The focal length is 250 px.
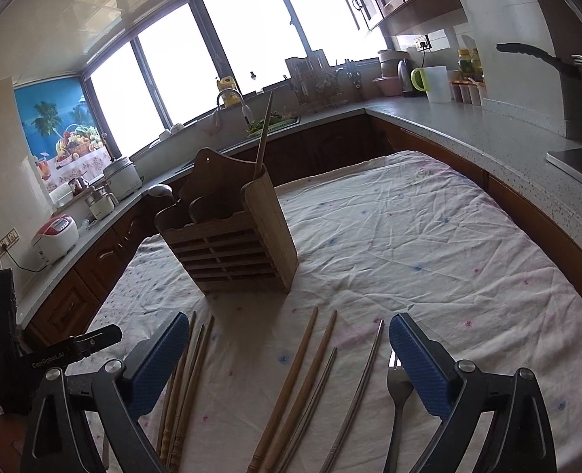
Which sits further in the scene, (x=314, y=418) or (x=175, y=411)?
(x=175, y=411)

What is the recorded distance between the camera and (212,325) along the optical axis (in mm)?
290

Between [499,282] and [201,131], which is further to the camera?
[201,131]

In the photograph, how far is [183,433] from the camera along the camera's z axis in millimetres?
166

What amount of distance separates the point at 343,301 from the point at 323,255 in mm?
89

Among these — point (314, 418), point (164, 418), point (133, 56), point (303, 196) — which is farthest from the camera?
point (133, 56)

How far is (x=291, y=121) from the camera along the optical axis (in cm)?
132.5

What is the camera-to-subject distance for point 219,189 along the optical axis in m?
0.304

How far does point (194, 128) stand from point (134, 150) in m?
0.804

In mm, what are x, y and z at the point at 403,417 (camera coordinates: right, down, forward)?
(84, 133, 134)

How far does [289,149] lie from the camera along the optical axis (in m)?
1.232

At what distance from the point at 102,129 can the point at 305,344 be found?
8.715 feet

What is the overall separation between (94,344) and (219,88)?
1.856 meters

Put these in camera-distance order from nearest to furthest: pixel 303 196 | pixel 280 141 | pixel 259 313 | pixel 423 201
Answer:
pixel 259 313, pixel 423 201, pixel 303 196, pixel 280 141

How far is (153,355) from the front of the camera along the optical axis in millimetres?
73

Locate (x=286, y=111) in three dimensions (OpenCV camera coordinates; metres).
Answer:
(-0.028, -0.848, 1.548)

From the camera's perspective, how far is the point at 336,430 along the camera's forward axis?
145mm

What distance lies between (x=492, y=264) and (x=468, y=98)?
2.753 feet

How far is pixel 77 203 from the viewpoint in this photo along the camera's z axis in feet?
4.310

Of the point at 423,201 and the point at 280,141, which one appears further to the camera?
the point at 280,141

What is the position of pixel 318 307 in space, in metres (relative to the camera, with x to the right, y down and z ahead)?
(0.030, 0.077, 0.262)

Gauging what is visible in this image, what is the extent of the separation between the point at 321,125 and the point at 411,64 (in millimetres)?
612

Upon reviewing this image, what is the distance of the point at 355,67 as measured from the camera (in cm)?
125.7
